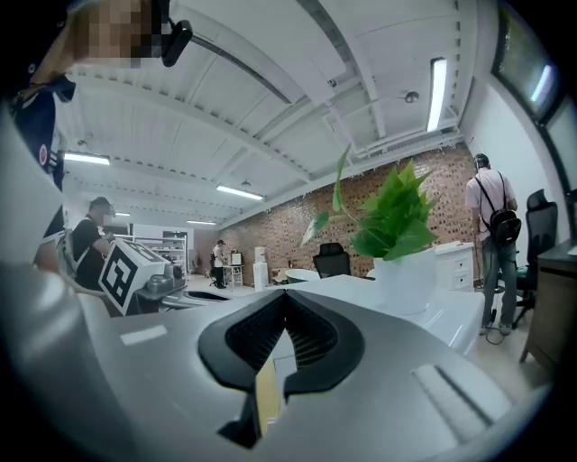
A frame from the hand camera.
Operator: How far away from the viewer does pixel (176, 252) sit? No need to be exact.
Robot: 4.1m
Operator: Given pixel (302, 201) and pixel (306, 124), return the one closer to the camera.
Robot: pixel (306, 124)
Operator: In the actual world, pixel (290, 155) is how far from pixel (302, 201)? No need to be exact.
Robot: 1.2m
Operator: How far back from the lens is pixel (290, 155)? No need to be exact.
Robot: 2.5m
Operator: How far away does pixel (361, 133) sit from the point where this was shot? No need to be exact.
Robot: 1.9m
